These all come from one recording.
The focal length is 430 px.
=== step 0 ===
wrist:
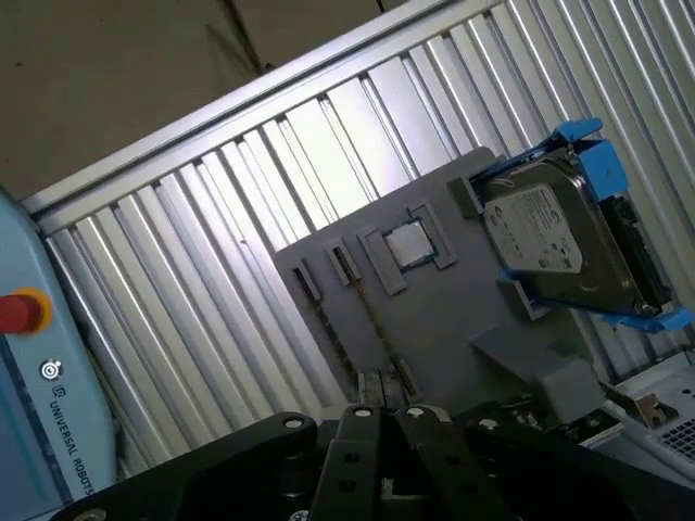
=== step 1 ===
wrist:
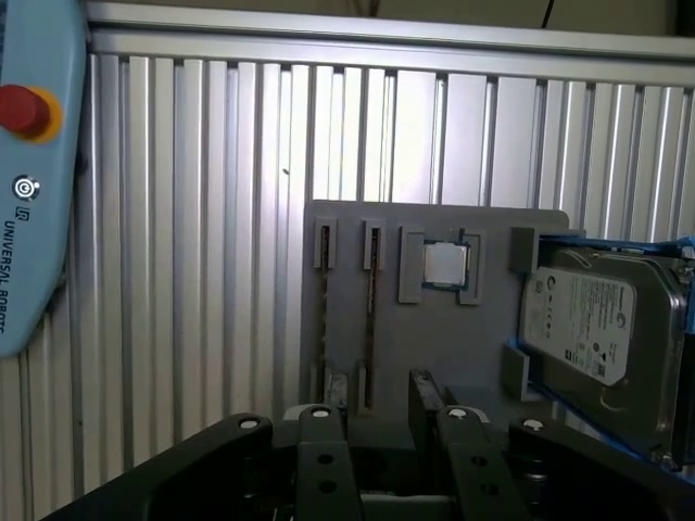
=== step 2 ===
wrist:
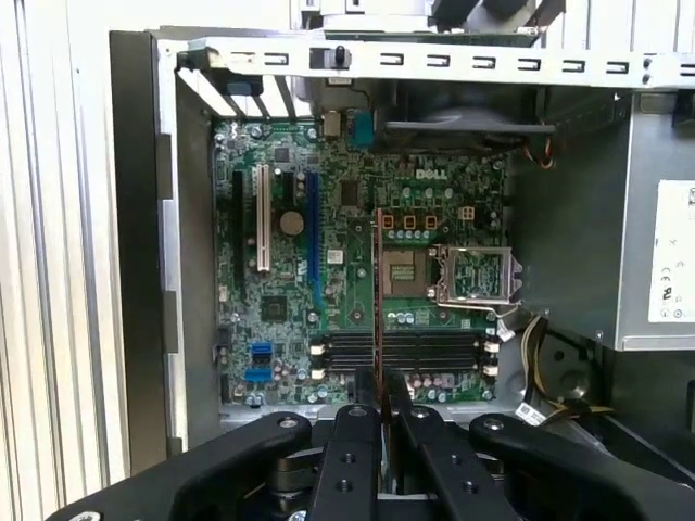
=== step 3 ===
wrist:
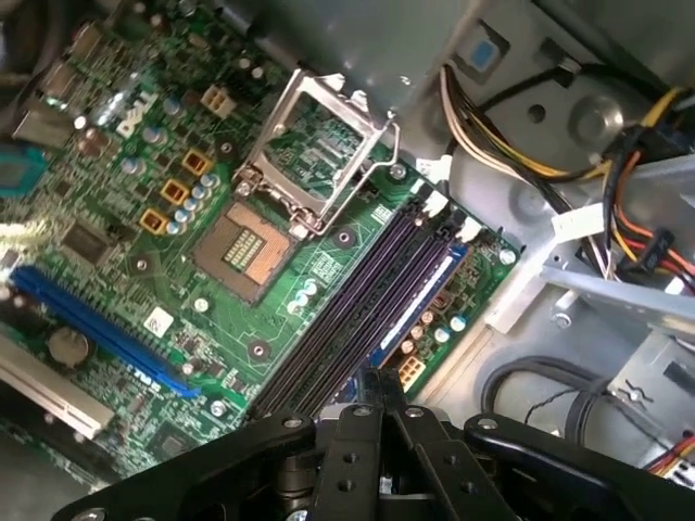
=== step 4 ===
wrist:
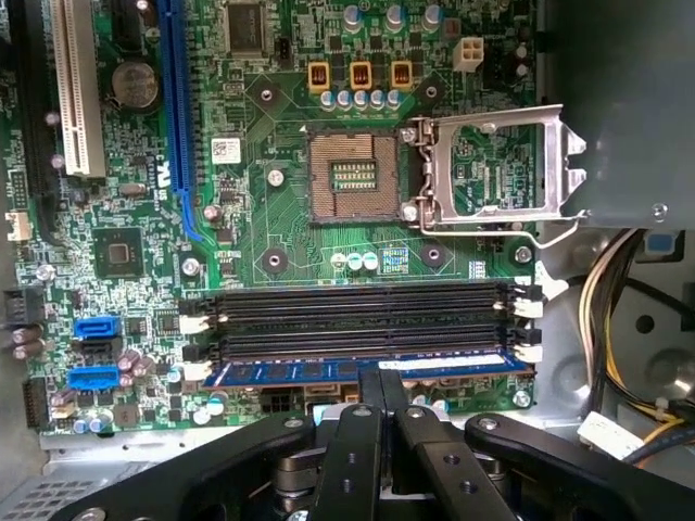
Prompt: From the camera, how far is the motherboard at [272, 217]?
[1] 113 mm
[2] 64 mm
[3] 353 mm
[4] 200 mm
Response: [4] 200 mm

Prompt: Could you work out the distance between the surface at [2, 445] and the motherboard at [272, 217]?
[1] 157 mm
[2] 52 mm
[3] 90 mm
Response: [1] 157 mm

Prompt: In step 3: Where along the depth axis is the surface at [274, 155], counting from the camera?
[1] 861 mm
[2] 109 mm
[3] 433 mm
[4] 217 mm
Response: [4] 217 mm

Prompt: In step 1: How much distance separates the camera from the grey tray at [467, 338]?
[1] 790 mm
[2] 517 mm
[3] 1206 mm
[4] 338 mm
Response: [4] 338 mm

